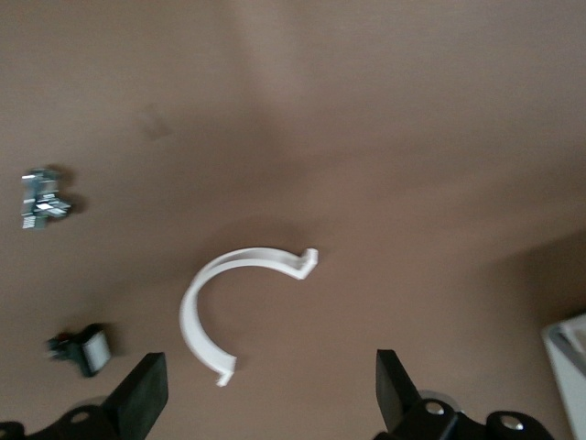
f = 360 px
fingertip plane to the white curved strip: 19.9cm
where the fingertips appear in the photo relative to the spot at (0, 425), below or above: above
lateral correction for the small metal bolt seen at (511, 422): right
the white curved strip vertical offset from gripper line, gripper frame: up by 0.8cm
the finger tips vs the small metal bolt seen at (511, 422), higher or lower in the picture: higher
